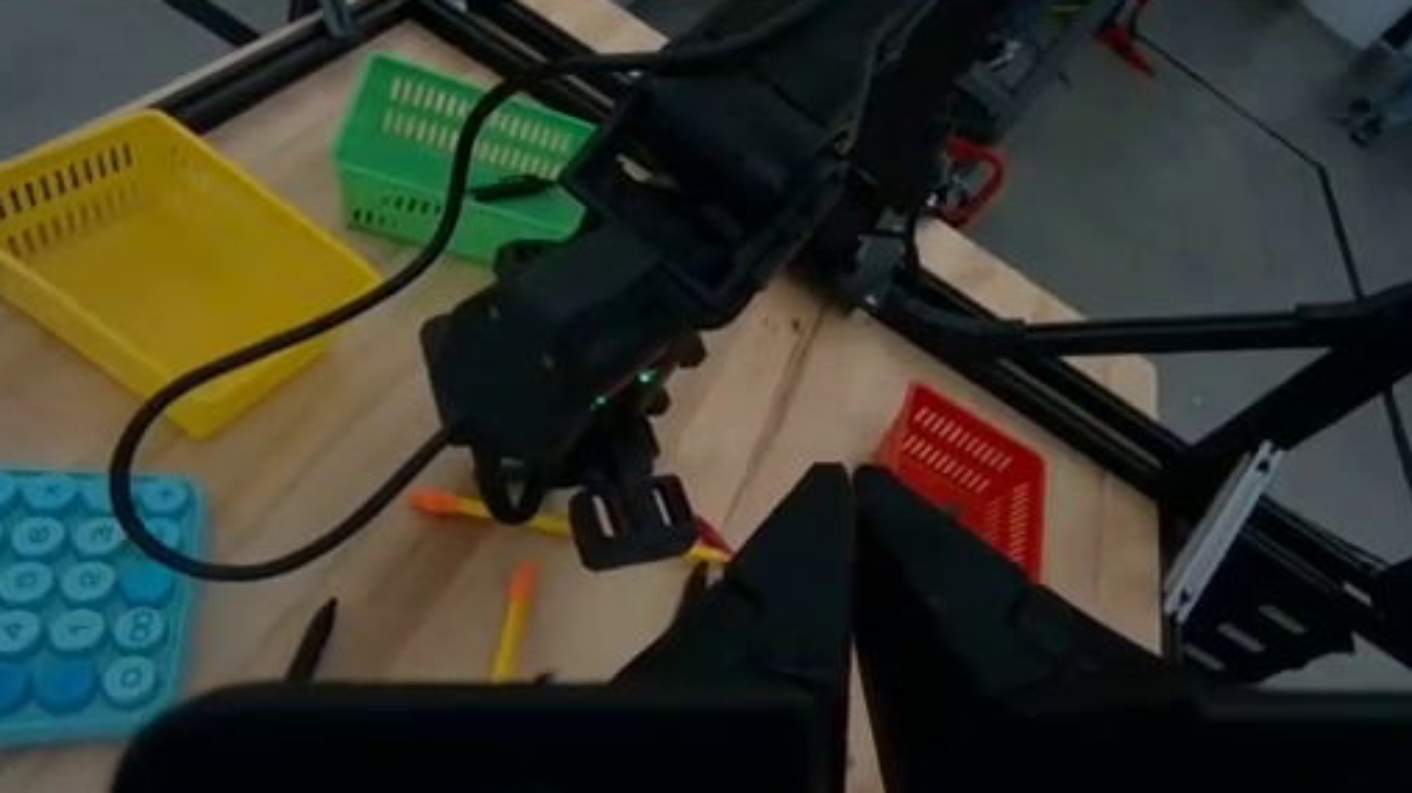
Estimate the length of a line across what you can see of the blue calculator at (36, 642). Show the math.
Real size ≈ 10.7 cm
Edges: (36, 471), (36, 744)
Size in the image = 744 − 471 = 273 px
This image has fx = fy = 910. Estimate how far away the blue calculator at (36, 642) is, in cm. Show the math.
Distance = focal length × real size ÷ size in the image = 910 × 10.7 ÷ 273 = 35.7 cm
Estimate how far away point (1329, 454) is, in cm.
284.5
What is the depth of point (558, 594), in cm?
46.9
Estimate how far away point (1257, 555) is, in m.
0.761
